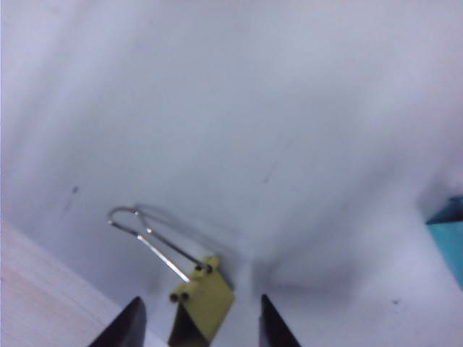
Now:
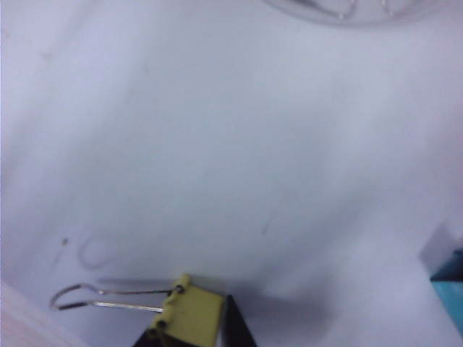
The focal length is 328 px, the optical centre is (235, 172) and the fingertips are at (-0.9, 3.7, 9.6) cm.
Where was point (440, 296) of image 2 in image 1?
[436, 239]
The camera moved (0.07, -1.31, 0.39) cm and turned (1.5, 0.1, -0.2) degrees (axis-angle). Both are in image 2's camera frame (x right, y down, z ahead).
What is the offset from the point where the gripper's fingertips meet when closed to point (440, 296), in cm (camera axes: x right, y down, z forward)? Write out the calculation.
Same point in image 1: (436, 239)
Lens distortion: small
With the camera's turn undone = (436, 239) rotated by (-1.5, -0.1, 0.2) degrees = (436, 249)
Shift in y = 249 - 296 = -47 px
Pixels from centre = 249 - 172 = 77 px
Depth = (focal length × move down - pixels from centre × move ahead) / shift = (328 × (-1.31) - 77 × 0.39) / (-47) = (-429.68 - 30.03) / (-47) = -459.71 / (-47) = 9.8 cm
Right of the camera = (x - centre x) × depth / focal length = (440 - 235) × 9.8 / 328 = 6.1 cm
Down from the camera = (y - centre y) × depth / focal length = (296 - 172) × 9.8 / 328 = 3.7 cm
Offset = (right, down, depth) - fingertips = (6.1, 3.7, 9.8) - (-0.9, 3.7, 9.6) = (7.0, 0.0, 0.2) cm
Would closing now pinch that exact spot? no
